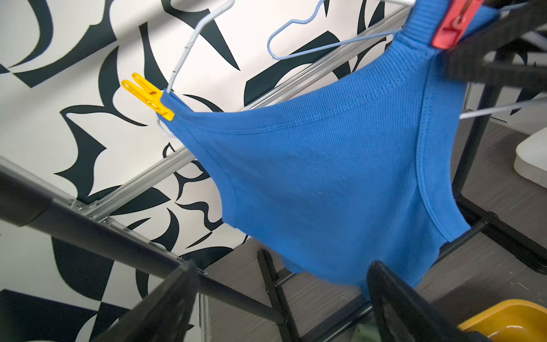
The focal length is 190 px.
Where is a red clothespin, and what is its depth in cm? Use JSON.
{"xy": [443, 33], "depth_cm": 10.9}
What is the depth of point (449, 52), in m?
0.113
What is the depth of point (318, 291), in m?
0.517
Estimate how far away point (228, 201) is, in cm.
28.5
